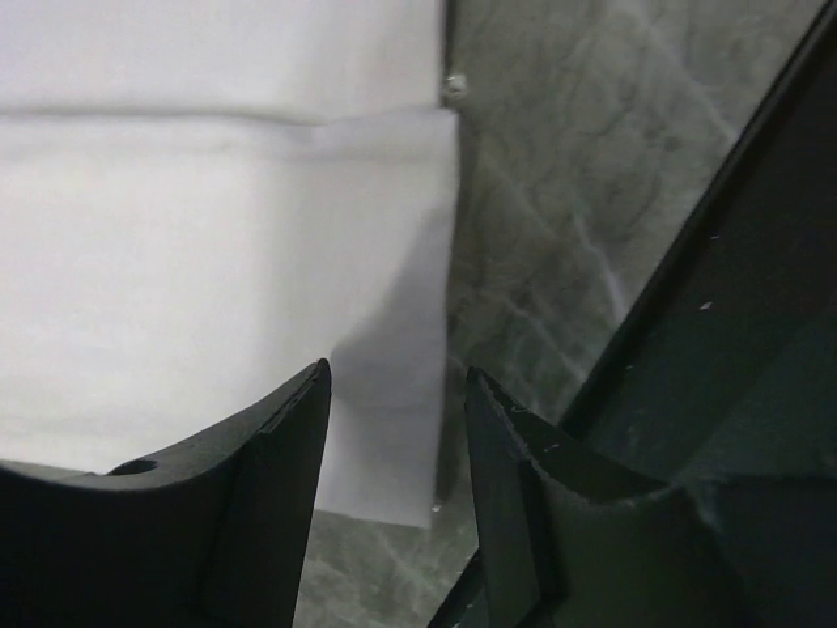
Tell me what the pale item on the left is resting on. A grey-green, marble-patterned surface
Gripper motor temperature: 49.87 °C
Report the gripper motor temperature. 49.87 °C
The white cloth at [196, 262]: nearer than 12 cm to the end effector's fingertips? yes
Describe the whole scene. A white cloth with a fold or seam across it lies on a grey-green surface with pale, marble-like veins. Two dark gripper fingers reach in from the bottom, one of them over the cloth. A dark, straight-edged area runs diagonally along the right side.
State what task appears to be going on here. The gripper seems to be handling or folding a white cloth, though the exact step isn't clear.
